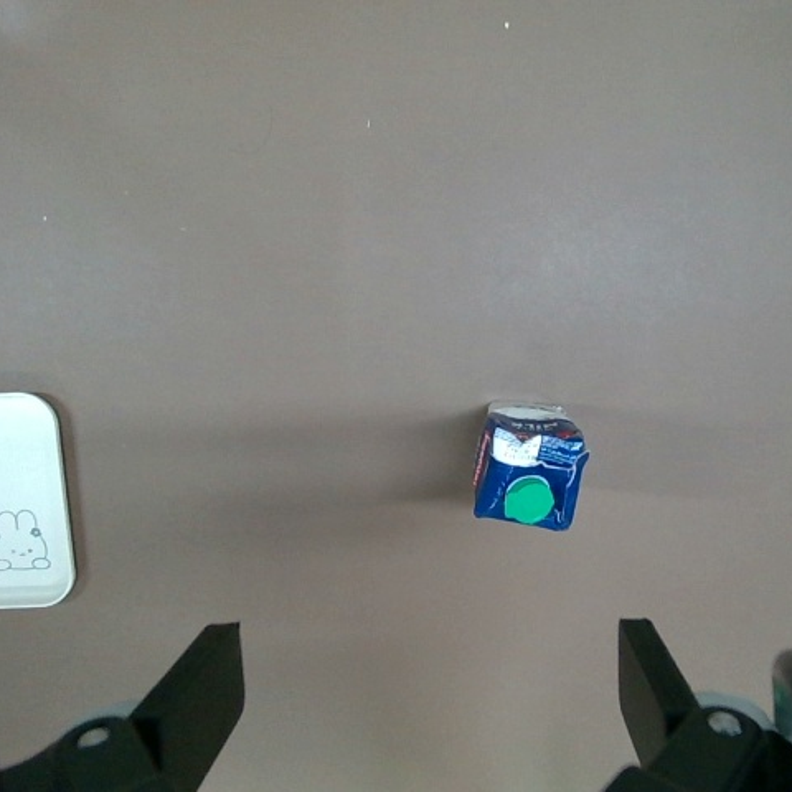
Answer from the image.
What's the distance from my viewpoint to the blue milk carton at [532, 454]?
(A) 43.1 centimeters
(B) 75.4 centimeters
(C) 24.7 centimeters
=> A
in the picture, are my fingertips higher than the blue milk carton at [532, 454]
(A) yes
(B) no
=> B
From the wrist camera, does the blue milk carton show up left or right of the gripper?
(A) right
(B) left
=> A
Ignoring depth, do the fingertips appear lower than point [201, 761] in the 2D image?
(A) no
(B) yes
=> A
